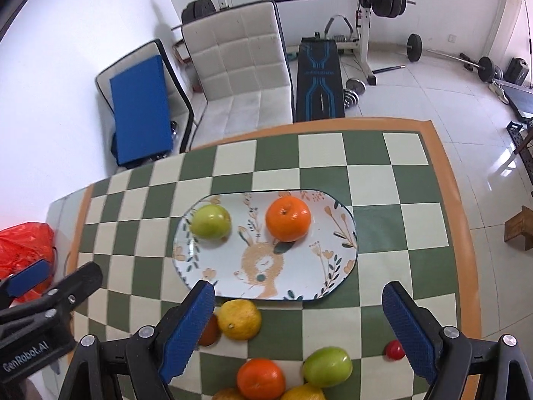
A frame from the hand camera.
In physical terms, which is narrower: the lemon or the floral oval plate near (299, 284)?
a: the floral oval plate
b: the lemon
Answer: b
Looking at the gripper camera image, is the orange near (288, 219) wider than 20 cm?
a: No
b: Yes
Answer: a
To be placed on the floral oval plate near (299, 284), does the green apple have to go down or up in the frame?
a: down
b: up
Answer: a
